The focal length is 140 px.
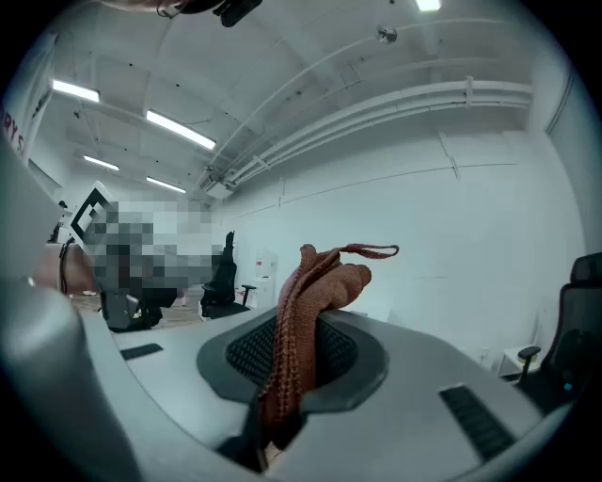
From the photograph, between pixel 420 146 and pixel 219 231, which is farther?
pixel 219 231

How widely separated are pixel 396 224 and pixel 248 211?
2947mm

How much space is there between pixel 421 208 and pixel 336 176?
3.938 ft

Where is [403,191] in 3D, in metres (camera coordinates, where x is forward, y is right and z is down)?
(1.327, 1.134, -0.502)

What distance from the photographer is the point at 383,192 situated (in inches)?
57.71

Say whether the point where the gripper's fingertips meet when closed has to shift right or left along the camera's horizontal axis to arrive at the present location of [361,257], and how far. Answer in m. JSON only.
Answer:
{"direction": "right", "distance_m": 0.686}

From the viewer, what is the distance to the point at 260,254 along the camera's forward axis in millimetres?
2185

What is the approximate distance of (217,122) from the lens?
206.7cm

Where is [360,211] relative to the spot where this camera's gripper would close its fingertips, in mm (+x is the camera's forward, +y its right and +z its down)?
(1498, 731, -361)

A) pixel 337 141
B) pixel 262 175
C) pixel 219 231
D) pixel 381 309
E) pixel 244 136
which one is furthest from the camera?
pixel 219 231

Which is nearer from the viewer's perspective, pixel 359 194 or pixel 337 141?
pixel 359 194

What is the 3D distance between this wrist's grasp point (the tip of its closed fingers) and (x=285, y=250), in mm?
2135

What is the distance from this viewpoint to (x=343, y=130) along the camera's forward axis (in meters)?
1.549

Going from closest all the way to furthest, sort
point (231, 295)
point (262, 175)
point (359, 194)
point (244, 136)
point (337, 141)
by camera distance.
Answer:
point (359, 194)
point (231, 295)
point (337, 141)
point (244, 136)
point (262, 175)

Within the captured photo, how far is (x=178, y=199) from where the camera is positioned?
12.622 feet

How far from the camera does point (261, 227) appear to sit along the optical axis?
9.034 feet

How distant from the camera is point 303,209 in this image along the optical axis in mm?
2170

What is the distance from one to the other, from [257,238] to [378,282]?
7.393 ft

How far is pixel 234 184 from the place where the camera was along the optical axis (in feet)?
10.158

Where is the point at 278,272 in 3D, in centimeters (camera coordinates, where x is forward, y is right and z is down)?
(220.8, -33.4, 56.1)

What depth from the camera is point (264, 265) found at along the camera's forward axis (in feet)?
7.086

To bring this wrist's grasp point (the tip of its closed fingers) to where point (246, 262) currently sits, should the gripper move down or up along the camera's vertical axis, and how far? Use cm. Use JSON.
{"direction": "down", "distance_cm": 46.7}

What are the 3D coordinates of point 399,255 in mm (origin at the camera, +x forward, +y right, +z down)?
(1249, 993, 184)

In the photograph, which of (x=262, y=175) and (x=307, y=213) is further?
(x=262, y=175)

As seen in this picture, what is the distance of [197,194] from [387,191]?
556.5 centimetres

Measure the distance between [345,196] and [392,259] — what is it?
37.78 inches

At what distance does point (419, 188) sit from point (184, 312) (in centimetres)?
424.0
